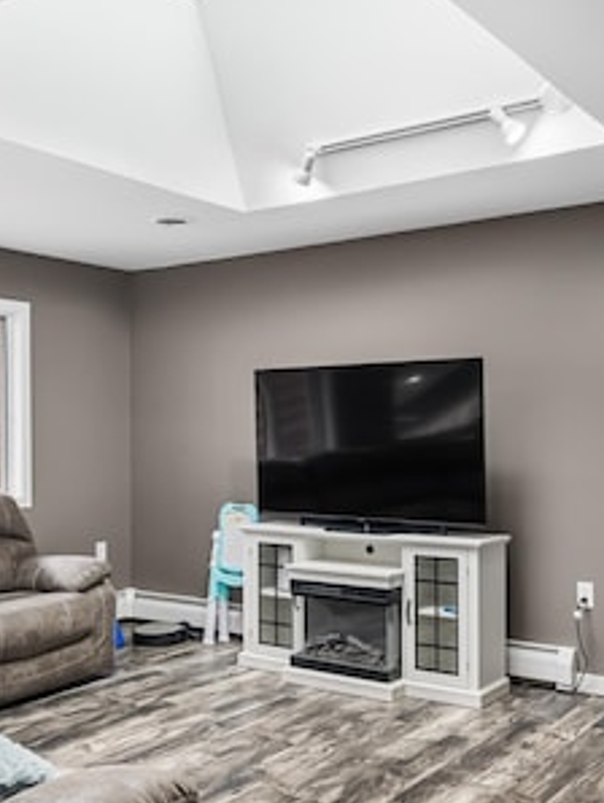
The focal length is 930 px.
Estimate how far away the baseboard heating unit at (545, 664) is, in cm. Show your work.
Edges: (507, 662), (575, 669)
True size ≈ 34.1 cm
Apparent size = √((575 - 507)² + (669 - 662)²) = 68 px
Distance = focal length × true size / apparent size = 930 × 34.1 / 68 = 466.4 cm
